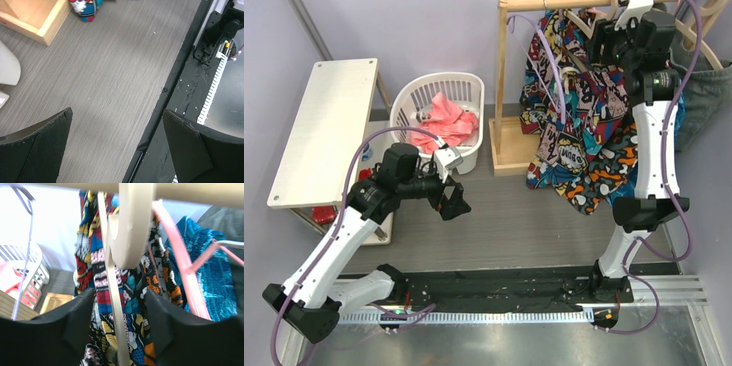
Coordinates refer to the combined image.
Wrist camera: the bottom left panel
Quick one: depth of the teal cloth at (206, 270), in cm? 26.7 centimetres
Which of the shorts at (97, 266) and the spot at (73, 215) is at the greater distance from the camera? the spot at (73, 215)
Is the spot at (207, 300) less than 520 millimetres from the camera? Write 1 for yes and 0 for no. 1
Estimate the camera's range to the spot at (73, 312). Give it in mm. 86 millimetres
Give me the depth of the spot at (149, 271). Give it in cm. 19.9 centimetres
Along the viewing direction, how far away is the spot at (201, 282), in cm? 27.6 centimetres
